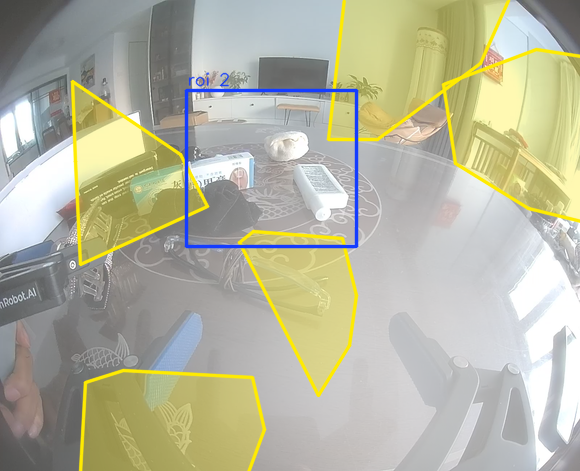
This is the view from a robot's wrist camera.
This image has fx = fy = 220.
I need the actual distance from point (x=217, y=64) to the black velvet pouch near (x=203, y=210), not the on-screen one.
Around 3140 millimetres.
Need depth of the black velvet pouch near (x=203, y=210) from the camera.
165 millimetres, roughly.
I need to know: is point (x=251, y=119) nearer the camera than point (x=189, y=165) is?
No.
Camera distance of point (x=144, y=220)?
Estimated at 189 millimetres.
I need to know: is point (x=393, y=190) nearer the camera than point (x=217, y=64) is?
Yes.
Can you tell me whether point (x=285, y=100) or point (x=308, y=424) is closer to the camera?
It's point (x=308, y=424).
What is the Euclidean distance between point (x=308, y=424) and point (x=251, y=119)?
Somewhere around 2893 millimetres.
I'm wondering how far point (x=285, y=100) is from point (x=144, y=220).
The distance is about 2625 millimetres.
